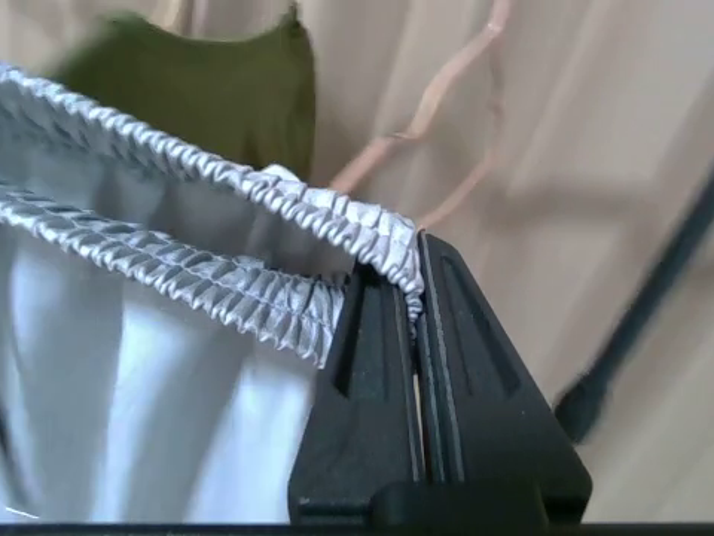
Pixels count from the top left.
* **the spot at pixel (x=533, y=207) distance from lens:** 0.599 m
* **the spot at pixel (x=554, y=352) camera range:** 0.663 m
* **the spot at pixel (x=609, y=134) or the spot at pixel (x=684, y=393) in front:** the spot at pixel (x=609, y=134)
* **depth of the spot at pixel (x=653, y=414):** 0.656 m
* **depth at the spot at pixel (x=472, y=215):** 0.625 m
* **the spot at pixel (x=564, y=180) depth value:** 0.578 m
